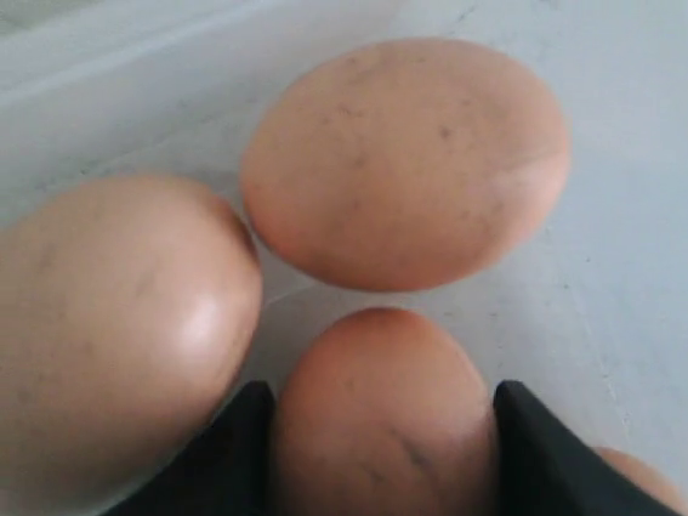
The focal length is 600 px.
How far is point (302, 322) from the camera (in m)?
0.125
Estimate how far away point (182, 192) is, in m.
0.092
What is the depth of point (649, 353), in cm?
14.7
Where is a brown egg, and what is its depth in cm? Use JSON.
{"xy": [410, 158], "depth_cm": 8.3}
